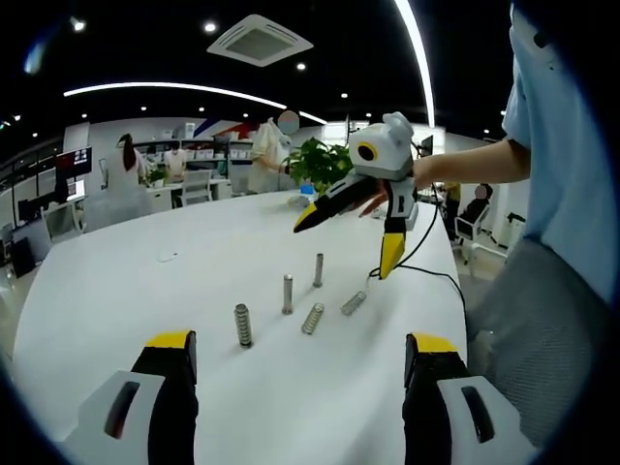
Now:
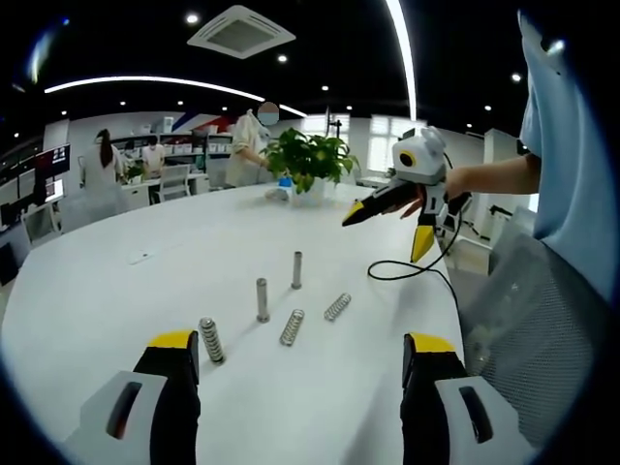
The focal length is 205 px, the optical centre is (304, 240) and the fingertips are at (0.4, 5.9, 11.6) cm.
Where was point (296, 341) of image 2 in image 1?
[315, 332]
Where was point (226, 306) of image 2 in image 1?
[251, 299]
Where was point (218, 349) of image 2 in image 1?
[248, 333]
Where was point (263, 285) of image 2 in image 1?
[290, 280]
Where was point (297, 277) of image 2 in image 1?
[319, 276]
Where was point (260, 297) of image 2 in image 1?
[285, 291]
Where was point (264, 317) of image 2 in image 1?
[288, 309]
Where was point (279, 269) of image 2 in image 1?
[299, 270]
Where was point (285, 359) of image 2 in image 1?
[304, 349]
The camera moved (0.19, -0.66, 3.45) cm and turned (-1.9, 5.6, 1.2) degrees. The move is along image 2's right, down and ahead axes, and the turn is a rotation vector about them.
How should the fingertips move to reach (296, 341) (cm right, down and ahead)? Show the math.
Same point in image 1: (315, 332)
Lens distortion: too large to triangulate
Depth ~ 21.1 cm
Right of the camera ~ -0.9 cm
Down from the camera ~ 11.3 cm
Offset = (right, down, depth) - fingertips = (-0.9, 11.3, 21.1) - (0.4, 5.9, 11.6) = (-1.3, 5.4, 9.5) cm
Would the fingertips close on that exact spot? no
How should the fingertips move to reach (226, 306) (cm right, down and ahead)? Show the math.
Same point in image 1: (251, 299)
Lens distortion: too large to triangulate
Depth ~ 25.3 cm
Right of the camera ~ -10.6 cm
Down from the camera ~ 8.9 cm
Offset = (right, down, depth) - fingertips = (-10.6, 8.9, 25.3) - (0.4, 5.9, 11.6) = (-11.0, 3.0, 13.7) cm
Would the fingertips close on that exact spot? no
